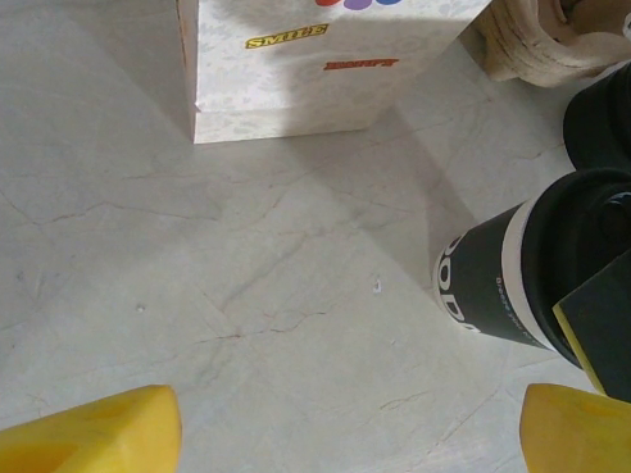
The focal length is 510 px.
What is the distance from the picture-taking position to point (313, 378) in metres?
0.294

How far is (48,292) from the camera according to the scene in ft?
0.879

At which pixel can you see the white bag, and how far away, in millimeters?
(300,16), 182 millimeters

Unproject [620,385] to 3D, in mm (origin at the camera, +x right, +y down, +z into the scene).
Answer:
(97, 47, 154)

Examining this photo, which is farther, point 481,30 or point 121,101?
point 481,30

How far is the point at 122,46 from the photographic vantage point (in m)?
0.295

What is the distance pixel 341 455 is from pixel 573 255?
0.176 metres

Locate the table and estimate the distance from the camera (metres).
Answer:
(134, 235), 0.282 metres

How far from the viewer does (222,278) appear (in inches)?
11.42

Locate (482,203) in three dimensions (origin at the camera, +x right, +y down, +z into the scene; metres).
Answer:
(0.115, -0.023, 0.339)

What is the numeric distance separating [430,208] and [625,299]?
0.193 m

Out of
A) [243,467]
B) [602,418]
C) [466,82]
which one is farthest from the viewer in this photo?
[466,82]

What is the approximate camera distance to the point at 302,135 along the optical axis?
0.314m

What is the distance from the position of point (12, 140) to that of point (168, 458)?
0.799ft

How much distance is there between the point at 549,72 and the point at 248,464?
28.9 cm

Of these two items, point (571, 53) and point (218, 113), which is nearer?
point (218, 113)

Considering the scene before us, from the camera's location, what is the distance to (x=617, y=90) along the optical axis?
318mm

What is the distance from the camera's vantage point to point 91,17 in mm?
293

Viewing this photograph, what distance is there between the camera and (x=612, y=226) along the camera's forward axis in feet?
0.657
